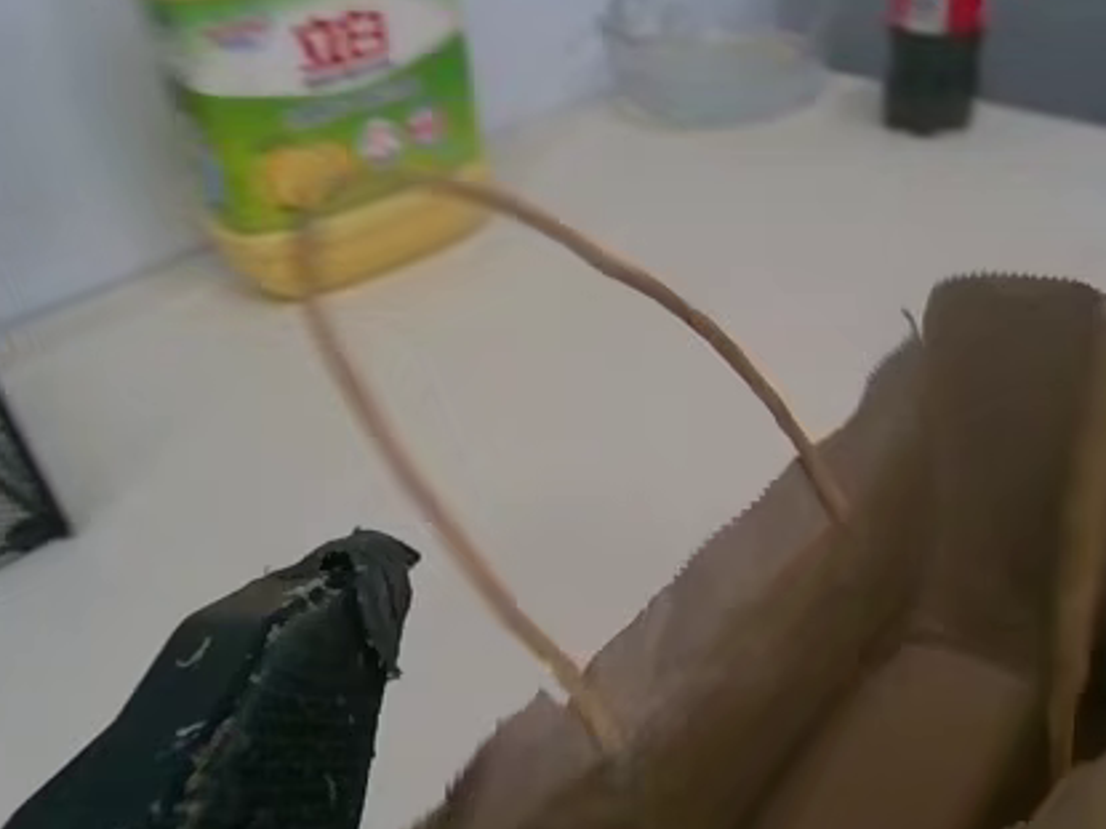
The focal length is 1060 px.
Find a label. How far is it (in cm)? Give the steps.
Pixel: (323, 86)
Edges: (182, 122), (468, 70)
Apparent size = √((468 − 182)² + (122 − 70)²) = 291 px
True size ≈ 13.7 cm
Distance from the camera = focal length × true size ÷ apparent size = 1060 × 13.7 ÷ 291 = 49.9 cm
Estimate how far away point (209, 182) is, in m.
0.48
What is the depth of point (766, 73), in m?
0.67
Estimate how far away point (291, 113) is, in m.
0.47
